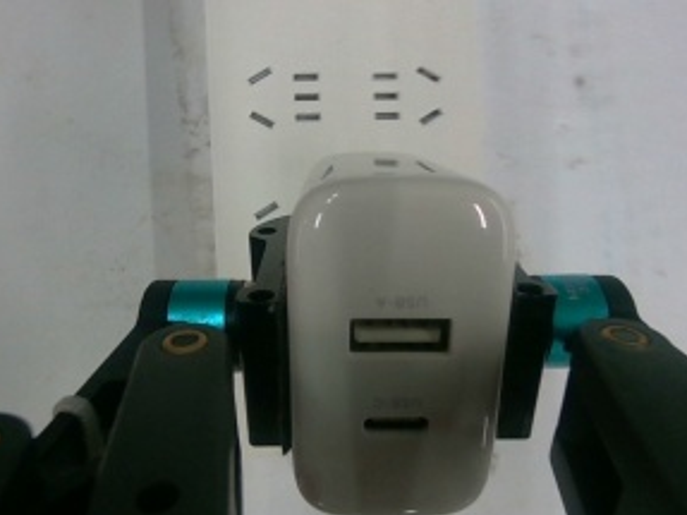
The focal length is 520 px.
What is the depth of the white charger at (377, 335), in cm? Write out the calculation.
Real size ≈ 3.4 cm
Endpoints: (290, 335), (503, 335)
Size in pixels = 503 − 290 = 213 px
Distance from the camera = focal length × real size / size in pixels = 520 × 3.4 / 213 = 8.3 cm
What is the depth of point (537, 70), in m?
0.20
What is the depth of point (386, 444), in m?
0.09
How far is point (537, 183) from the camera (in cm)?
19.9
